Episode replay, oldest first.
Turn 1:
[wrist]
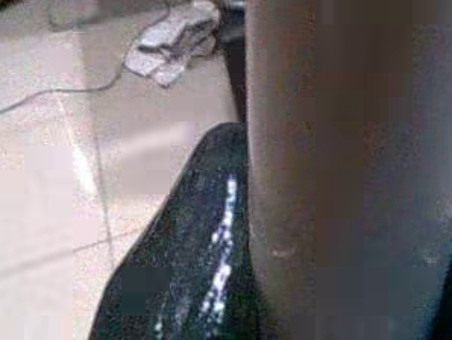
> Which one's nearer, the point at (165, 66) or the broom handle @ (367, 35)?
broom handle @ (367, 35)
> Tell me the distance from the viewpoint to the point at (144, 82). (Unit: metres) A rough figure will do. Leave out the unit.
1.55
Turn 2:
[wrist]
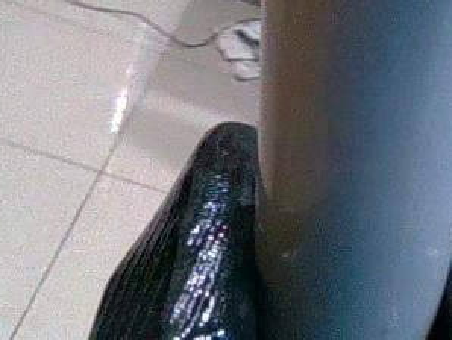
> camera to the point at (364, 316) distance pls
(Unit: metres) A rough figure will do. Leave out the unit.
0.06
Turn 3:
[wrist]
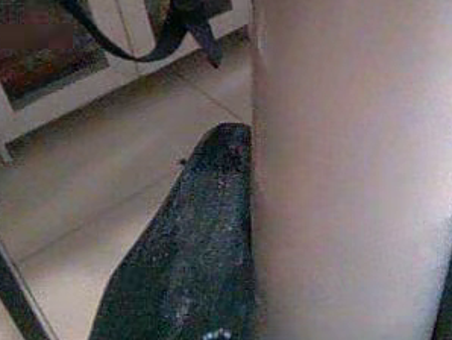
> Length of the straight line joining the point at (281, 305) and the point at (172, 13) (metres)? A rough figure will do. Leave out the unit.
0.46
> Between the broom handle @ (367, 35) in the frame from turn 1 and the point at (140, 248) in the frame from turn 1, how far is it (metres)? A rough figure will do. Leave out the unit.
0.04
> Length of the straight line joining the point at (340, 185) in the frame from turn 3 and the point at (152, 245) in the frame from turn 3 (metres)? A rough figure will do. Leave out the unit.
0.02
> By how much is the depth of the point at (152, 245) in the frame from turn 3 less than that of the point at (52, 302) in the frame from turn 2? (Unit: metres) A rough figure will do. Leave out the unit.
0.80
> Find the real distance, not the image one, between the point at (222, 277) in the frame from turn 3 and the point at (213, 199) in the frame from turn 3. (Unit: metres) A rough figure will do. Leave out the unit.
0.01
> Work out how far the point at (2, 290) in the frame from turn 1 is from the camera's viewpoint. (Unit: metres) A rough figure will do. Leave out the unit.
1.11
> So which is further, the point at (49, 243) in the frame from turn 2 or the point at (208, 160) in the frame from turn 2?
point at (49, 243) in the frame from turn 2
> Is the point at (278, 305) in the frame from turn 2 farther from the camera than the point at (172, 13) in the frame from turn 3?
Nope
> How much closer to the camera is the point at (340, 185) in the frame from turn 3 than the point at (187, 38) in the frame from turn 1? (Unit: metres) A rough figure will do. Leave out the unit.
1.52
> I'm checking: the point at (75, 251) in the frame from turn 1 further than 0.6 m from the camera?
Yep
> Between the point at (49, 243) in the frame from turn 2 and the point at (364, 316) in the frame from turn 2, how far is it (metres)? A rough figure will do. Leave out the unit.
0.92
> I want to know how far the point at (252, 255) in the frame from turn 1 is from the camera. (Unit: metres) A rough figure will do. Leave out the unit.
0.06
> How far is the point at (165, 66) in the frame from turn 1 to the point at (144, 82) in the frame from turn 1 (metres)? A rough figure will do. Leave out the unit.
0.07
